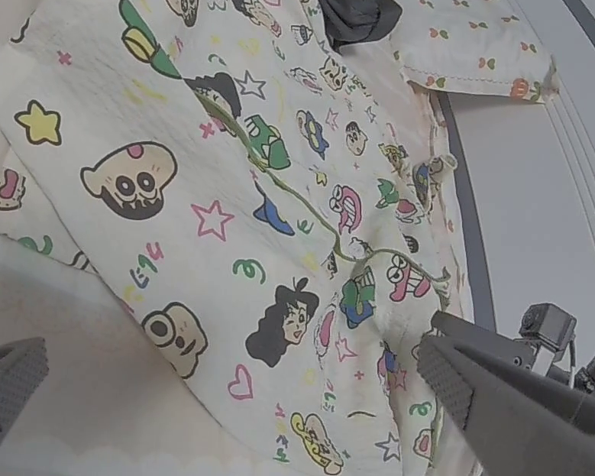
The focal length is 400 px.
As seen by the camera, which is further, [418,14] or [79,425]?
[418,14]

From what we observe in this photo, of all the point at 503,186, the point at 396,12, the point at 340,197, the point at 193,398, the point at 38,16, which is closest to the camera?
the point at 38,16

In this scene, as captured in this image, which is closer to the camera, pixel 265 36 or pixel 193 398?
pixel 193 398

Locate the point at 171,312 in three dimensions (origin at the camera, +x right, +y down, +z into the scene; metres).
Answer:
(-0.060, 0.038, 0.189)

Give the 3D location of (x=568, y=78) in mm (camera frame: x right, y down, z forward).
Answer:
(643, -330, 787)

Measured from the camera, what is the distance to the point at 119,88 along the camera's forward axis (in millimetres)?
158

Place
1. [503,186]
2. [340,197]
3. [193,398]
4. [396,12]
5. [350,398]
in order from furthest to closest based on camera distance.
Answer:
[503,186]
[396,12]
[340,197]
[350,398]
[193,398]

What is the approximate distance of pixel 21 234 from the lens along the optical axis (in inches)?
5.63

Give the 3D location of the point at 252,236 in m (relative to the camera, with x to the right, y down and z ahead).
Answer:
(-0.026, -0.001, 0.236)

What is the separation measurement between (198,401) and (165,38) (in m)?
0.21

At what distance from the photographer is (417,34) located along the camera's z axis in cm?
73.1

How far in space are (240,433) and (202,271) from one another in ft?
0.33

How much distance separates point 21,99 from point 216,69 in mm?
146

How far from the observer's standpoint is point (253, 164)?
25.1cm

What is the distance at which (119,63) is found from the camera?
0.15 meters

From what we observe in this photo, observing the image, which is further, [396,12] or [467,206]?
[467,206]

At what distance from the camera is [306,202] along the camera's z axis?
30.4 centimetres

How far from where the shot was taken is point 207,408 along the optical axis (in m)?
0.21

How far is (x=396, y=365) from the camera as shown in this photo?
0.38 metres

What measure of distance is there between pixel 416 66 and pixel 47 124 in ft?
2.47

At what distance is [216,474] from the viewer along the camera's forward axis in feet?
0.69

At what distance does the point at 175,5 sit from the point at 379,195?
0.927ft

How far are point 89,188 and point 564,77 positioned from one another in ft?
3.33
